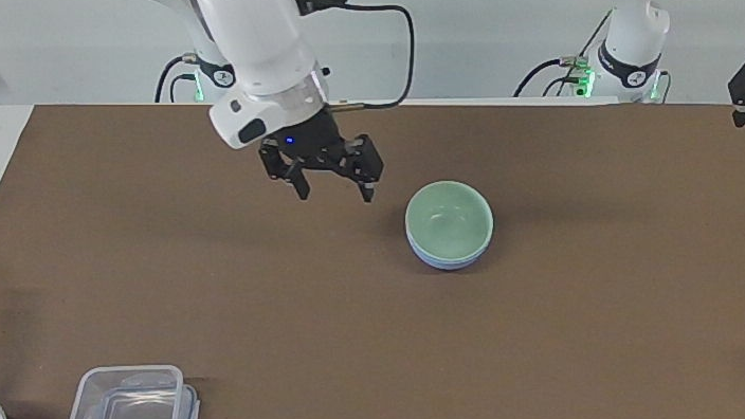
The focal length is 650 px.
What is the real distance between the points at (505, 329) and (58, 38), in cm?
159.1
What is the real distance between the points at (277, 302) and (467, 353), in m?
0.299
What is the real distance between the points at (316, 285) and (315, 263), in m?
0.039
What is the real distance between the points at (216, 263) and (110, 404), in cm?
25.4
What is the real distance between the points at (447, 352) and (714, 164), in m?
0.612
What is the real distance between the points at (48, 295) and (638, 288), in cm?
91.1
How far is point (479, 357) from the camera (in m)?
0.947
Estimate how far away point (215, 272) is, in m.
1.021
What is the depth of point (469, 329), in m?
0.974
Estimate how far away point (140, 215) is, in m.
1.082
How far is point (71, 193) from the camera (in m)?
1.105
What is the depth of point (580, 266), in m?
1.042
